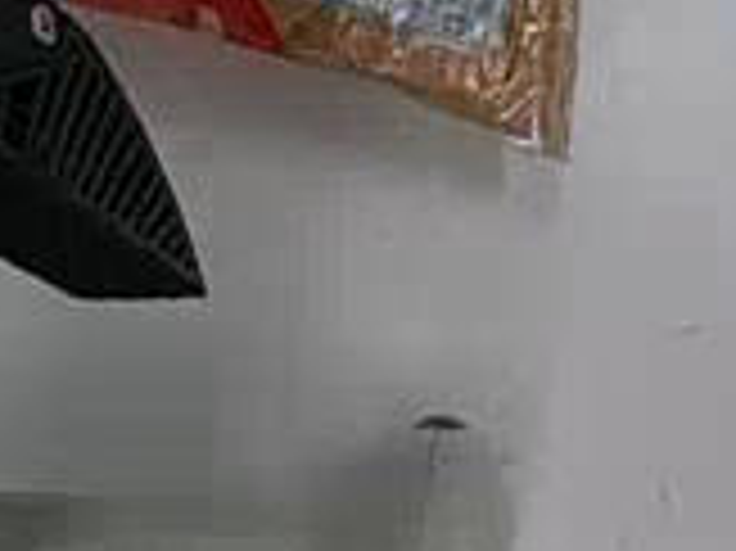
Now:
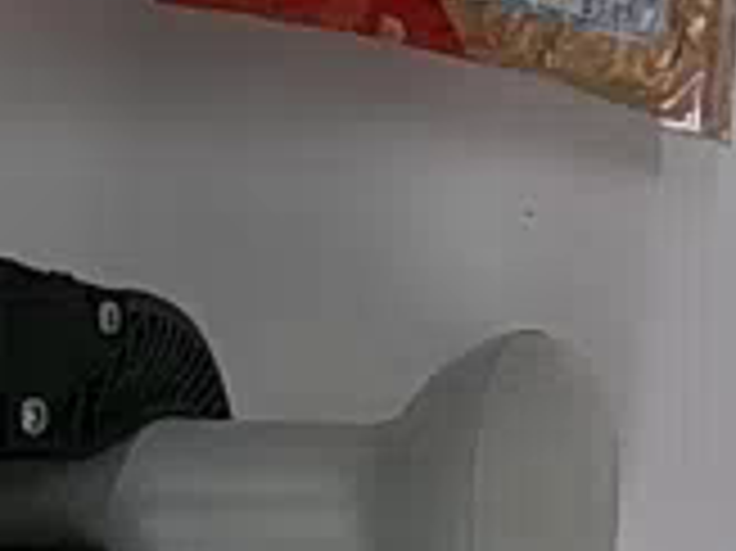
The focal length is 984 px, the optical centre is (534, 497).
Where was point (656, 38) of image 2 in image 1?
[490, 50]
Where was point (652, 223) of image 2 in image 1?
[491, 237]
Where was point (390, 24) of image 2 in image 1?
[208, 18]
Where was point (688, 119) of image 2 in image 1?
[528, 135]
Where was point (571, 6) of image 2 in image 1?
[398, 11]
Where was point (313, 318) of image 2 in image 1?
[126, 319]
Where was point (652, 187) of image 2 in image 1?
[492, 201]
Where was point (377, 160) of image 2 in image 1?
[199, 158]
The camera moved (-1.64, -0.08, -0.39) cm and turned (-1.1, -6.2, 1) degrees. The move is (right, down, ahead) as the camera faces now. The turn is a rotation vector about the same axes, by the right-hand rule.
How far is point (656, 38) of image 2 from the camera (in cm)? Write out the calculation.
In image 1: (490, 50)
Lens distortion: small
Without the rotation = (490, 50) rotated by (1.1, 6.2, -1) degrees = (589, 27)
Shift in x = 589 − 656 = -67 px
Pixels from centre = 589 − 534 = 55 px
Depth = (focal length × move right − pixels from centre × move ahead) / shift = (984 × (-1.64) − 55 × (-0.39)) / (-67) = (-1613.76 − (-21.45)) / (-67) = -1592.31 / (-67) = 23.8 cm
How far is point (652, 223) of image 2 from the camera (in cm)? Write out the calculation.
In image 1: (491, 237)
Lens distortion: small
Without the rotation = (491, 237) rotated by (1.1, 6.2, -1) degrees = (593, 216)
Shift in x = 593 − 652 = -59 px
Pixels from centre = 593 − 534 = 59 px
Depth = (focal length × move right − pixels from centre × move ahead) / shift = (984 × (-1.64) − 59 × (-0.39)) / (-59) = (-1613.76 − (-23.01)) / (-59) = -1590.75 / (-59) = 27.0 cm
